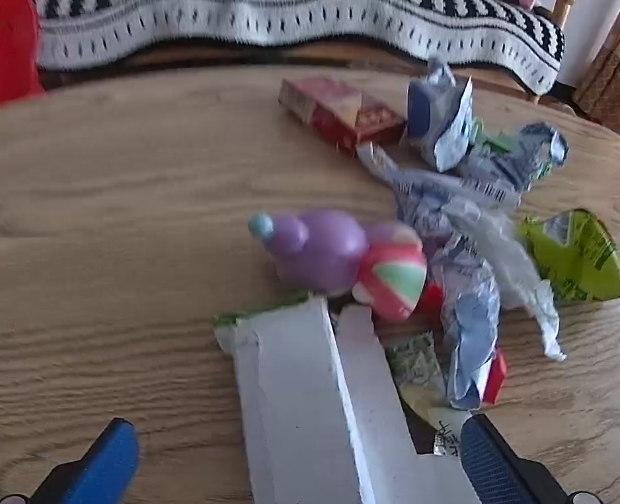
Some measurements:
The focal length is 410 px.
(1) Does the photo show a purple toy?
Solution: yep
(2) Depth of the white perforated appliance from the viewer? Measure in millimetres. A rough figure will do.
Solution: not in the image
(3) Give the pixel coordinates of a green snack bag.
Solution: (575,255)
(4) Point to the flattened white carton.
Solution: (327,440)
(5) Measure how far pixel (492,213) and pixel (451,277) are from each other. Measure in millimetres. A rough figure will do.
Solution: 62
